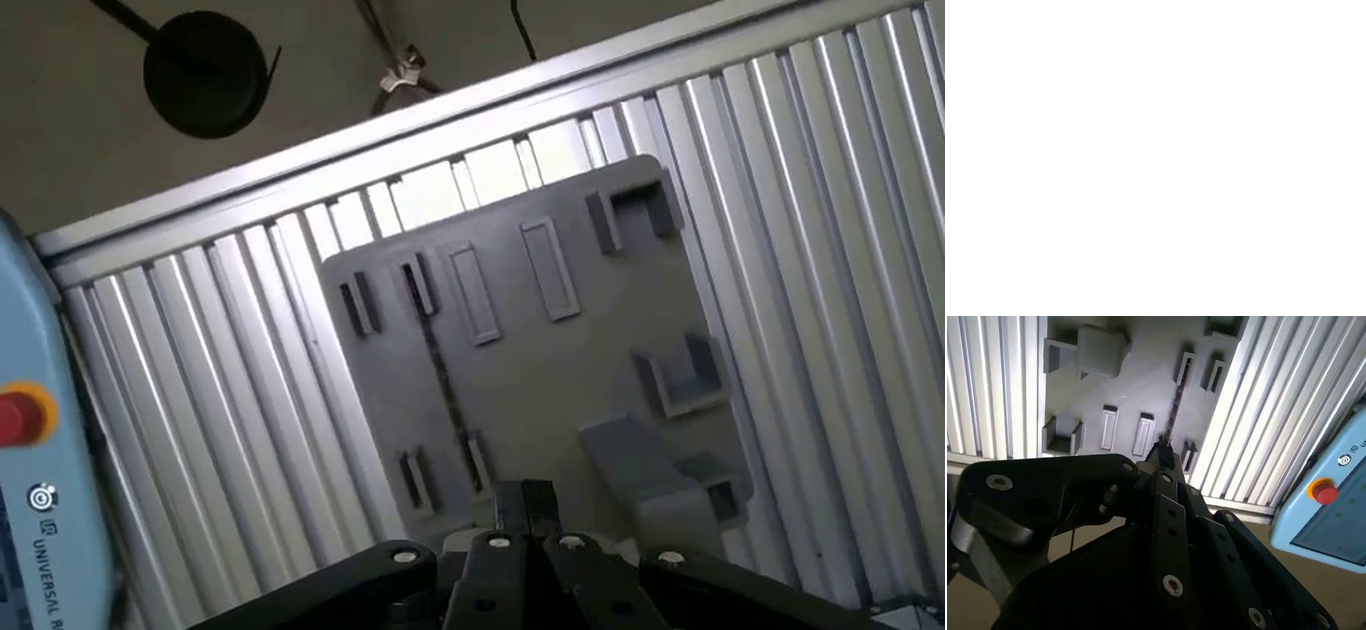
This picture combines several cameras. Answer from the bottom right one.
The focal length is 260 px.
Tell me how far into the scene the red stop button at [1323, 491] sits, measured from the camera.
34.5 centimetres.

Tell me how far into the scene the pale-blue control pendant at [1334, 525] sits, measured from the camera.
40.3 centimetres.

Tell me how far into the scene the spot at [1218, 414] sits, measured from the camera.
33.9 centimetres.

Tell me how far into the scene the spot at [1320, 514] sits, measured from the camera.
39.0 centimetres.

